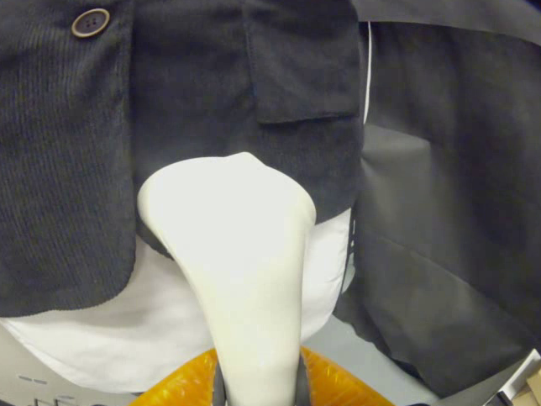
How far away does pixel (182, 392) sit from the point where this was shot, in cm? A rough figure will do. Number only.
8
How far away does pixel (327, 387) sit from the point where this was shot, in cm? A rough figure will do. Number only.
8
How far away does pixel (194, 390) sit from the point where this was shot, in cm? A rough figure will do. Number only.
8
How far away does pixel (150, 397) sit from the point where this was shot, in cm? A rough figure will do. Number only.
7
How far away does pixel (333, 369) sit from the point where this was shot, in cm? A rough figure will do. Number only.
10
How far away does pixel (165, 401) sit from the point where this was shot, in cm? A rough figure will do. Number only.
7
